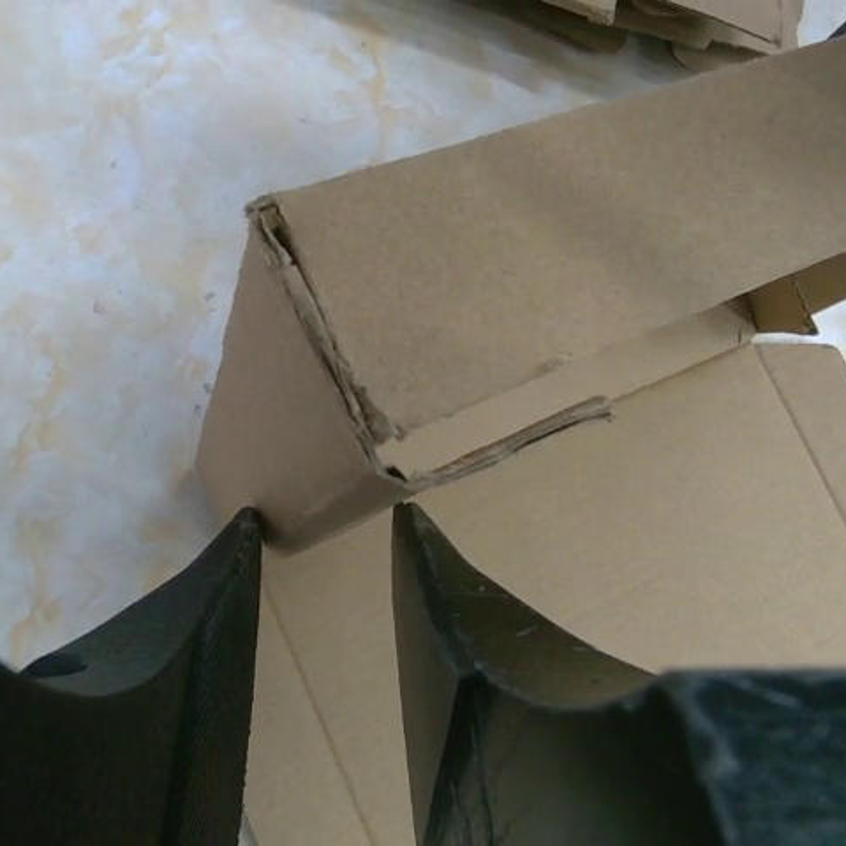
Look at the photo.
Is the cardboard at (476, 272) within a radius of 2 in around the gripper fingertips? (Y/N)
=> N
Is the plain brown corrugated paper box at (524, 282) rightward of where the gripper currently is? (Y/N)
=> Y
